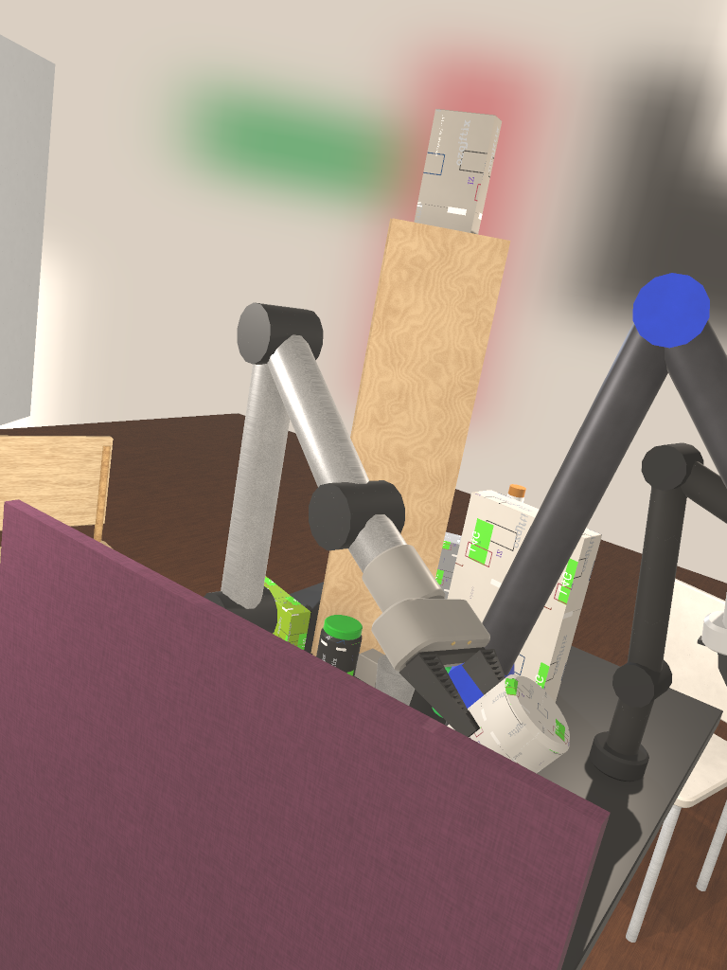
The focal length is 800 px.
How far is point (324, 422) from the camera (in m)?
0.936
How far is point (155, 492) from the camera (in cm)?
497.2
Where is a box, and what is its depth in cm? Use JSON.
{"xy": [457, 170], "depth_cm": 120.2}
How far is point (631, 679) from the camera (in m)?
1.134
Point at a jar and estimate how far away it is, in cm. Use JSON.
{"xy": [341, 642], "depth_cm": 125.1}
